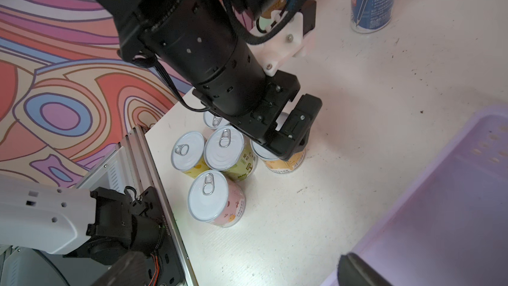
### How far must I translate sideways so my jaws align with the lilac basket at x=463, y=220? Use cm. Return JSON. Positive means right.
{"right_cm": 24.5}

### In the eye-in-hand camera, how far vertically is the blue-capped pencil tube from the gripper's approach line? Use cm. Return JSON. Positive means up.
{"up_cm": 14.3}

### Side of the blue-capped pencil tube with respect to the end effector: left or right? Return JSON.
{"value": "right"}

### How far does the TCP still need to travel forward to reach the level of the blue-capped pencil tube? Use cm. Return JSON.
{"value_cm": 33.6}

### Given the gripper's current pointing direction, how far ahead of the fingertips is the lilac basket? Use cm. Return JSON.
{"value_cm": 10.9}

